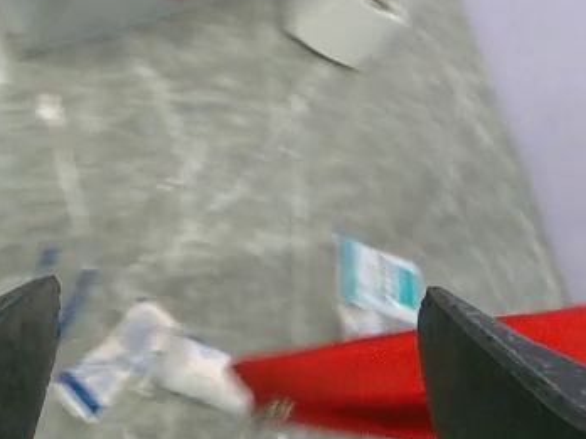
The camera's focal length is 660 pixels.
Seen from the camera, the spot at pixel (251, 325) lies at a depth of 46.7 centimeters.
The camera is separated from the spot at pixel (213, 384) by 39.6 centimeters.
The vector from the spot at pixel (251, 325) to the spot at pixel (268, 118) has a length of 18.1 centimeters.
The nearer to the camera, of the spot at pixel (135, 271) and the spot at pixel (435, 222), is the spot at pixel (135, 271).
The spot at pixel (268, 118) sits 55.1 centimeters from the camera.
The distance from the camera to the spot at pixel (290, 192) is 53.9 centimeters.
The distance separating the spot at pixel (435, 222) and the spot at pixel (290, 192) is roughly 19.0 centimeters.
